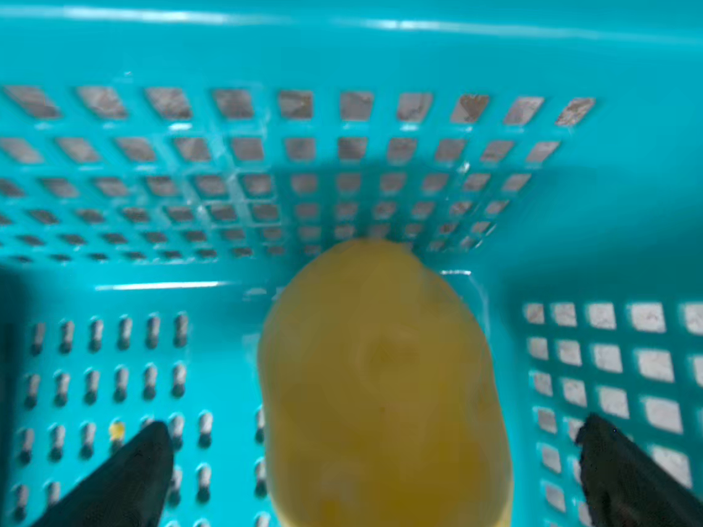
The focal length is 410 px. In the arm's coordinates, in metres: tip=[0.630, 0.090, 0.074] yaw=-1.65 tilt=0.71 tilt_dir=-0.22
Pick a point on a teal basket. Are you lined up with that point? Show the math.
Teal basket: at (122, 107)
Going straight down, the gripper lands at: (374, 443)
Offset right in the picture ≈ -0.048 m
Offset up in the picture ≈ 0.059 m
Picture right, in the arm's axes = (cos(yaw), sin(yaw)) = (cos(-1.65), sin(-1.65)) = (-0.079, -0.997)
Picture up, in the arm's axes = (-sin(yaw), cos(yaw)) = (0.997, -0.079)
Move = offset right × picture right + offset up × picture up = -0.048 × (-0.079, -0.997) + 0.059 × (0.997, -0.079) = (0.063, 0.043) m
Goal = tip + move = (0.630, 0.090) + (0.063, 0.043) = (0.693, 0.133) m
Length of the move = √(0.063² + 0.043²) = 0.076 m
Lined up (within 0.02 m)? 0.076 ≥ 0.02, so no
